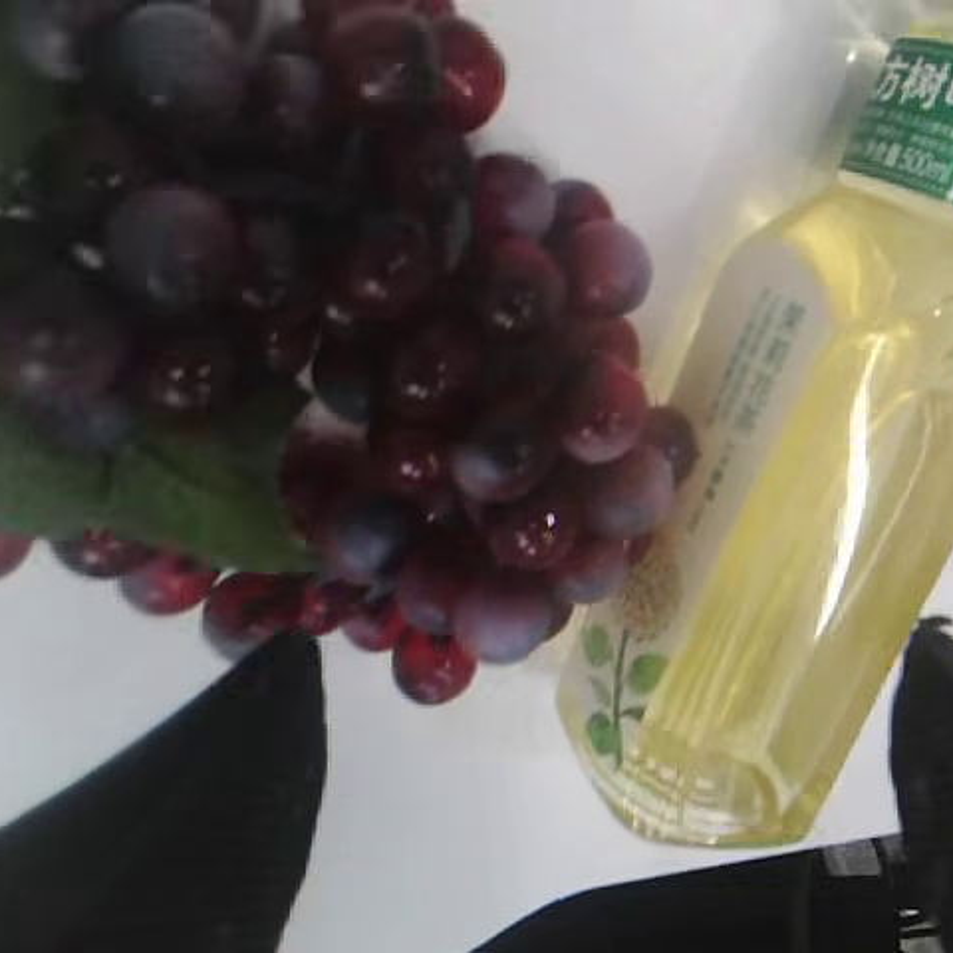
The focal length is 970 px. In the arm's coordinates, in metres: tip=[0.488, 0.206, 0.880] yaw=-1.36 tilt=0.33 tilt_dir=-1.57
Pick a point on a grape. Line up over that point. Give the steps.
Grape: pixel (634, 491)
Where the gripper would land: (503, 496)
Gap right in the picture ≈ 0.026 m
Gap up in the picture ≈ -0.006 m
Picture right, in the arm's axes = (cos(yaw), sin(yaw)) = (cos(-1.36), sin(-1.36)) = (0.209, -0.978)
Picture up, in the arm's axes = (-sin(yaw), cos(yaw)) = (0.978, 0.209)
Move = gap right × picture right + gap up × picture up = 0.026 × (0.209, -0.978) + (-0.006) × (0.978, 0.209) = (0.000, -0.027) m
Target = tip + move = (0.488, 0.206) + (0.000, -0.027) = (0.488, 0.179) m
Length of the move = √(0.000² + (-0.027)²) = 0.027 m
Lined up to begin with (within 0.02 m)? 0.027 ≥ 0.02, so no
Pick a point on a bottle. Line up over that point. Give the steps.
Bottle: pixel (858, 382)
Where the gripper would land: (503, 496)
Gap right in the picture ≈ 0.072 m
Gap up in the picture ≈ 0.011 m
Picture right, in the arm's axes = (cos(yaw), sin(yaw)) = (cos(-1.36), sin(-1.36)) = (0.209, -0.978)
Picture up, in the arm's axes = (-sin(yaw), cos(yaw)) = (0.978, 0.209)
Move = gap right × picture right + gap up × picture up = 0.072 × (0.209, -0.978) + 0.011 × (0.978, 0.209) = (0.026, -0.068) m
Target = tip + move = (0.488, 0.206) + (0.026, -0.068) = (0.514, 0.138) m
Length of the move = √(0.026² + (-0.068)²) = 0.073 m
Lined up to begin with (within 0.02 m)? 0.073 ≥ 0.02, so no
